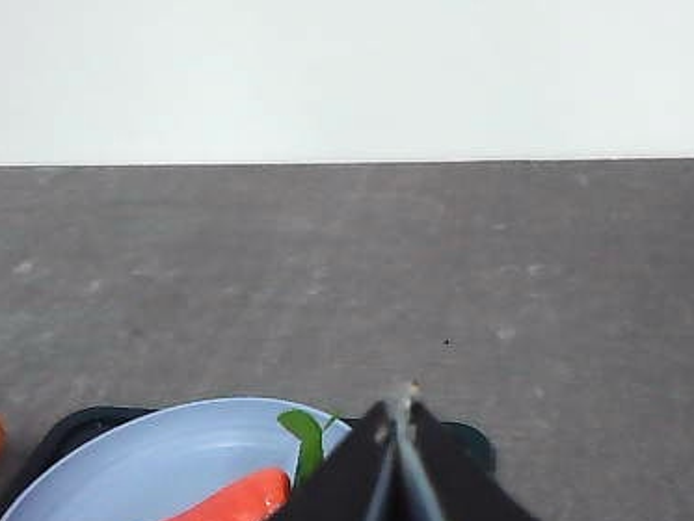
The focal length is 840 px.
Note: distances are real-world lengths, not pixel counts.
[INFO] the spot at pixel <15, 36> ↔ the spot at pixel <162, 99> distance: 14.7 cm
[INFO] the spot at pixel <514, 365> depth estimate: 53.4 cm
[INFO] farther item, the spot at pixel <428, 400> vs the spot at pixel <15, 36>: The spot at pixel <15, 36>
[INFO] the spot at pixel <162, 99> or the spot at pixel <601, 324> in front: The spot at pixel <601, 324>
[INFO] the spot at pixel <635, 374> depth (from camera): 51.3 cm
